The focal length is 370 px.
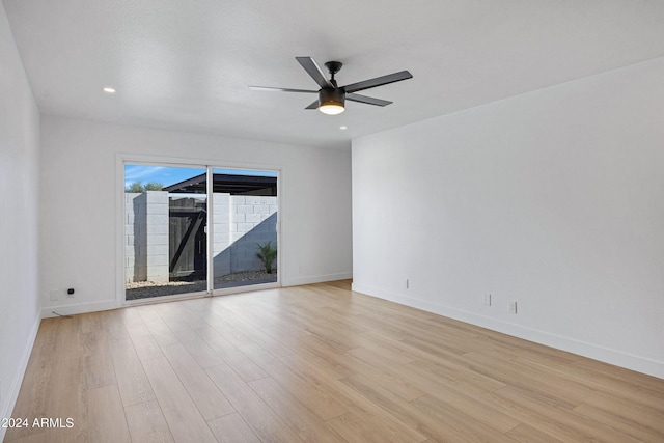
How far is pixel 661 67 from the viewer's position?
112 inches

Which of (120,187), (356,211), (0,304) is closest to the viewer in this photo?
(0,304)

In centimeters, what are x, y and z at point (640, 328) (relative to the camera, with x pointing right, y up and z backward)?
(246, -85, -294)

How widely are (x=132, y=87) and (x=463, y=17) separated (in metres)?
2.97

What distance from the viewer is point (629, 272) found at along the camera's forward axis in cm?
301

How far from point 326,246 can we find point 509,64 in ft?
14.7

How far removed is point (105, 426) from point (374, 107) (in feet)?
12.1

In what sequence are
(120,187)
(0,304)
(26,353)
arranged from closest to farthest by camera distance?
(0,304) < (26,353) < (120,187)

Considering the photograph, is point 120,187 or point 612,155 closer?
point 612,155

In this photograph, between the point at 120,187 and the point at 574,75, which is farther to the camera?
the point at 120,187

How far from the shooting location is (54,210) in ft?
14.8

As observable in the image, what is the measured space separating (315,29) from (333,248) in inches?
191

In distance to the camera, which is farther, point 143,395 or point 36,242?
point 36,242

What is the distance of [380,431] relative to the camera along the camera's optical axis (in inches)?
82.8

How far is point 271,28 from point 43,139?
3.71 meters

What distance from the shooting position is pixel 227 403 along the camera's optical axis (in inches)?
95.7

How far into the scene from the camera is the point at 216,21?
2314mm

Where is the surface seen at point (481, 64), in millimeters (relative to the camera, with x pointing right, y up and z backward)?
(1225, 1280, -3014)

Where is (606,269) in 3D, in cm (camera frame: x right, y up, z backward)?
(233, -41, -314)

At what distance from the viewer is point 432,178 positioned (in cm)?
468

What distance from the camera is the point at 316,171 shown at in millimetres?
6707

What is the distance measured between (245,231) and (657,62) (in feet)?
17.6

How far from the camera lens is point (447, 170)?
4.49m
